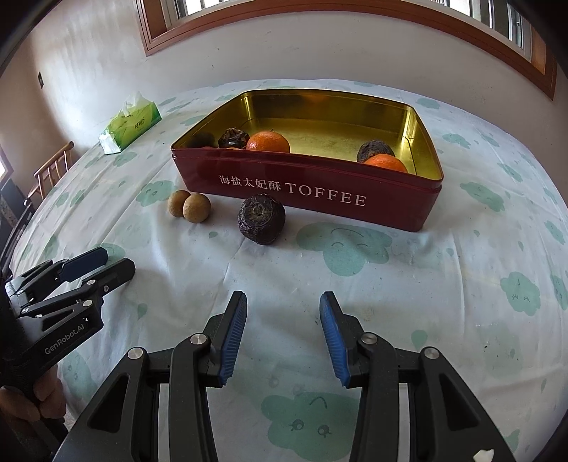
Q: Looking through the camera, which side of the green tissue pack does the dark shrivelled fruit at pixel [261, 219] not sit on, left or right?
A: left
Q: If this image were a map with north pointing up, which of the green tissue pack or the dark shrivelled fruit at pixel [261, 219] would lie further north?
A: the green tissue pack
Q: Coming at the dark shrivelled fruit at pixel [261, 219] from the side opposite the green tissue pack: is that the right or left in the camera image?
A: right
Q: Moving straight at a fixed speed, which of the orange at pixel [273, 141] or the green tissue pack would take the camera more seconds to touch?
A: the green tissue pack
